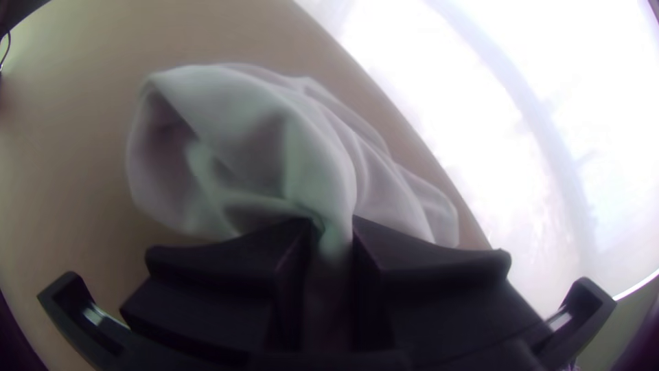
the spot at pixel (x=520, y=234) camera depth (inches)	17.2
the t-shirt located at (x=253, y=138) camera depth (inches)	4.3
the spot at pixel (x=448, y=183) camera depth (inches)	13.2
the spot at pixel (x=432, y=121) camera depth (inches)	21.5
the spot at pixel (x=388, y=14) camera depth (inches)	20.1
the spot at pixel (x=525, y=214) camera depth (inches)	16.6
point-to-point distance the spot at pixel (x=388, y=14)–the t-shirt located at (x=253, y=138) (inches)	22.5
